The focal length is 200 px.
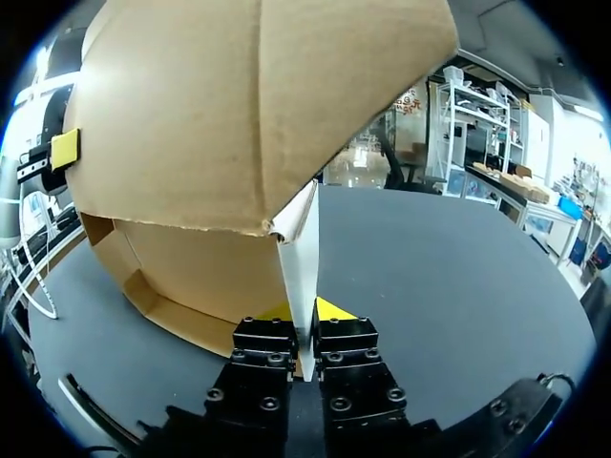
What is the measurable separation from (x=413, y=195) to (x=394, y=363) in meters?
0.450

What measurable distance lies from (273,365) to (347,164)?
4.277 m

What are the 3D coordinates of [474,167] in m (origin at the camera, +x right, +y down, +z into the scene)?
(1.276, -0.470, 1.081)

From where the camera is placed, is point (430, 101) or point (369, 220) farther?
point (430, 101)

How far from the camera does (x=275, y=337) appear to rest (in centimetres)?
7.2

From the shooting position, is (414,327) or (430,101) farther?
(430,101)

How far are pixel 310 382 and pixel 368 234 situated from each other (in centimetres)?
23.4

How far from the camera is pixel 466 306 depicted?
0.156 m

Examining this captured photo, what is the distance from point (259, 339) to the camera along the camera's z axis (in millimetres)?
71

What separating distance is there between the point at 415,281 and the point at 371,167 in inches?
151.61

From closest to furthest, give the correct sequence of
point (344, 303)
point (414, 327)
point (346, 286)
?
point (414, 327) < point (344, 303) < point (346, 286)

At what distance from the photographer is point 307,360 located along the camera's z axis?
0.314ft

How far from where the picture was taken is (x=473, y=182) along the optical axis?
206.0cm

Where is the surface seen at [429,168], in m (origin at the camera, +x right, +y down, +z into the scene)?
(1.903, -0.950, 2.634)

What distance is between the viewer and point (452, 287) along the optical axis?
0.185 metres

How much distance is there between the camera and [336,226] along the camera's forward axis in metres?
0.329

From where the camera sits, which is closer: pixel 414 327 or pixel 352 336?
pixel 352 336

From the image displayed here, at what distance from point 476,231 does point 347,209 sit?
0.275 m

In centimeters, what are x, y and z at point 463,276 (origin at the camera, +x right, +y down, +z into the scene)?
(20.2, 6.1, 19.7)

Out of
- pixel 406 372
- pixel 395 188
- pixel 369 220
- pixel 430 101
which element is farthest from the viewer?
pixel 430 101

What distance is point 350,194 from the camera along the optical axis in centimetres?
47.4

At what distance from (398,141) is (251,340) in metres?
3.344

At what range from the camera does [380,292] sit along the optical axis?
0.196m
